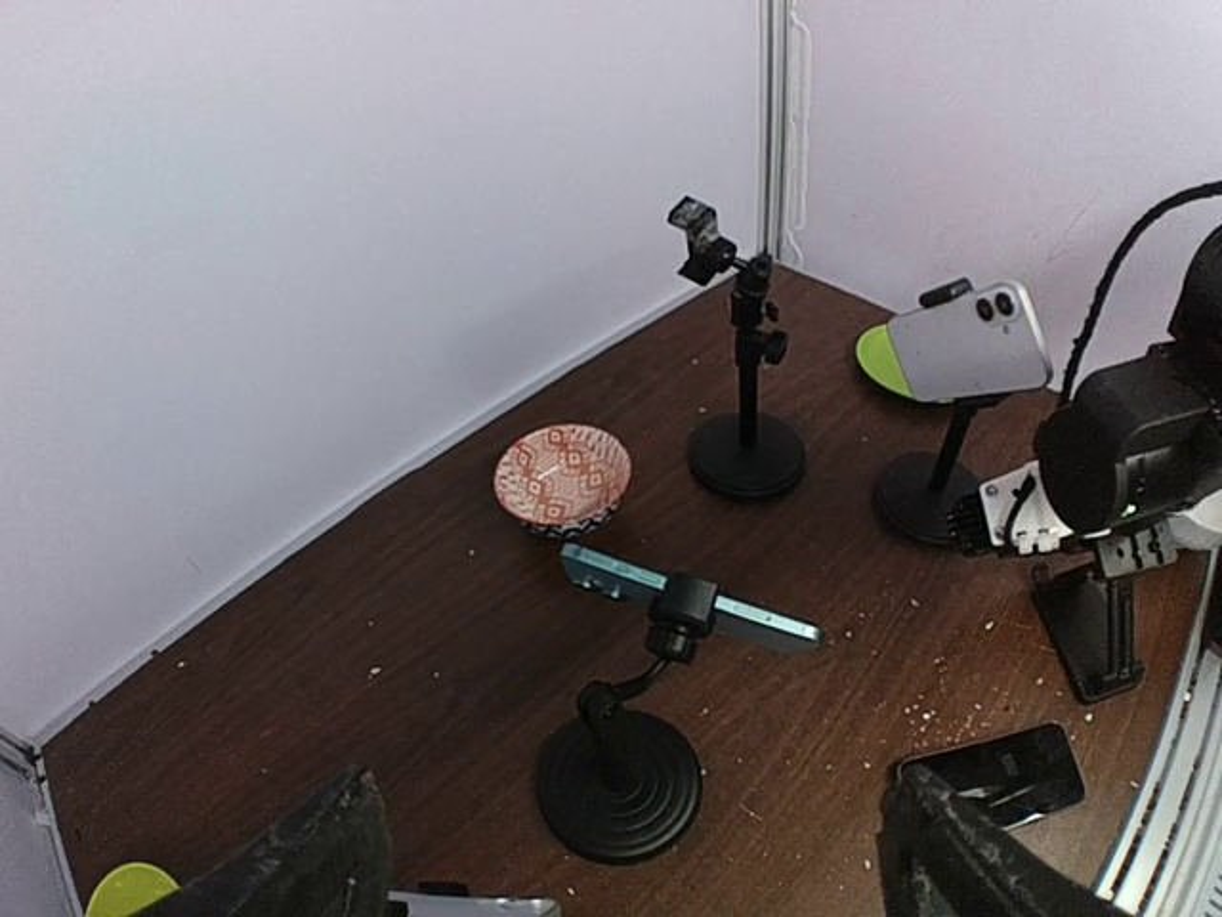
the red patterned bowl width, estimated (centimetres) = 11.8
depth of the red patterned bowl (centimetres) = 59.6
